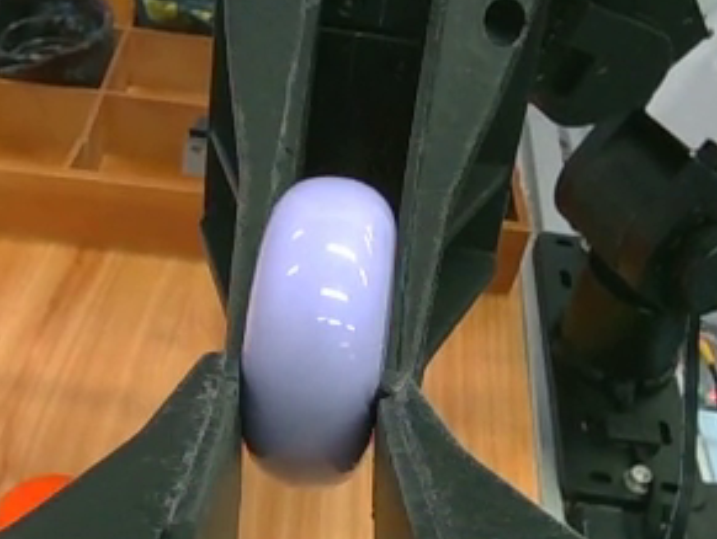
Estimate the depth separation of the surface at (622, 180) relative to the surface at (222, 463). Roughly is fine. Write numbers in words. three hundred forty-seven millimetres
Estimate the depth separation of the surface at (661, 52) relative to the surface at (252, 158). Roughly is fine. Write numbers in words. one hundred forty-three millimetres
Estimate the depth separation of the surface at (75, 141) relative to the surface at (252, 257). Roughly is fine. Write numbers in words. four hundred seventeen millimetres
